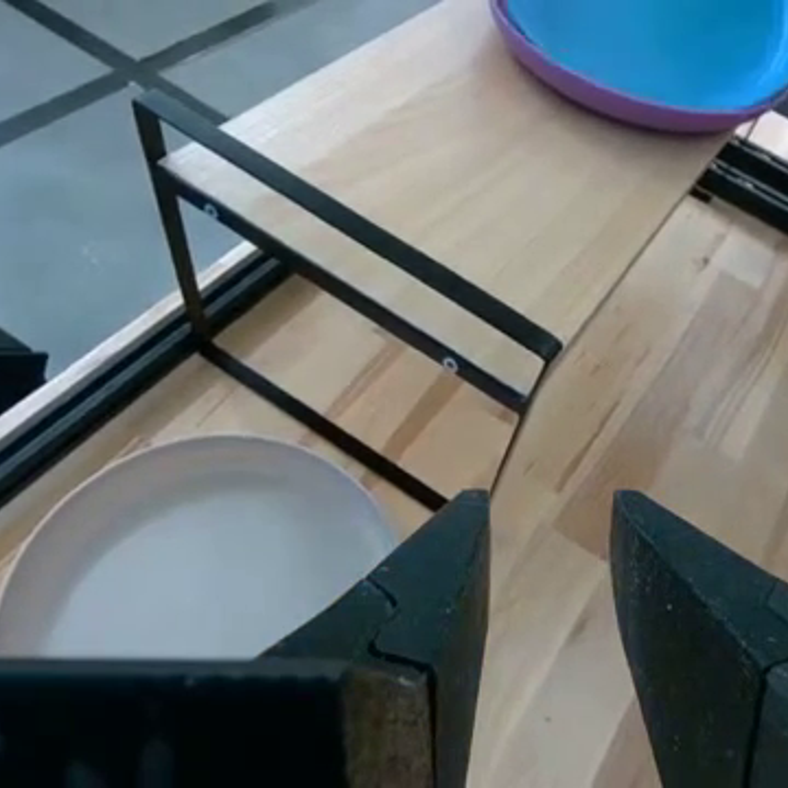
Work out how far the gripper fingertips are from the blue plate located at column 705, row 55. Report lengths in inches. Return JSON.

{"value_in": 15.5}

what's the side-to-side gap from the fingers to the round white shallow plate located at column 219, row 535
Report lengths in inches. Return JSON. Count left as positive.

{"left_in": 6.1}

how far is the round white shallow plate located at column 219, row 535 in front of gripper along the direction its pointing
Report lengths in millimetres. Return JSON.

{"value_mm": 228}

